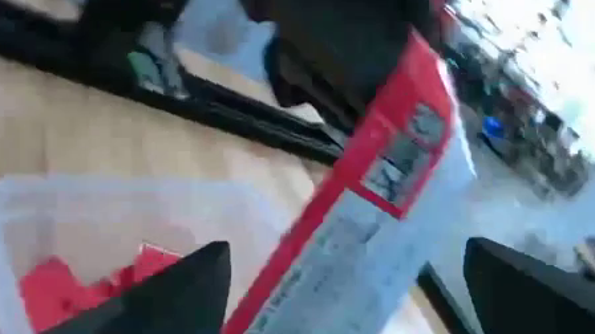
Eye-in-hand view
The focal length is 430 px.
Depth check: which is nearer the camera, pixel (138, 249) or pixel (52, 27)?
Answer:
Pixel (138, 249)
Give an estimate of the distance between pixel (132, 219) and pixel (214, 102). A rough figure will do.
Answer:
23 centimeters
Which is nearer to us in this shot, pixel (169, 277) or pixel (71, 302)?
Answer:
Pixel (169, 277)
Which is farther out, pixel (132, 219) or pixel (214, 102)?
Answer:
Pixel (214, 102)
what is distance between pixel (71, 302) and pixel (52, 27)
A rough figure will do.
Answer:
30 centimeters
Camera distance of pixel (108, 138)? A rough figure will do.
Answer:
36 centimeters
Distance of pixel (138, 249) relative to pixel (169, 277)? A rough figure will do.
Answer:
23 centimeters
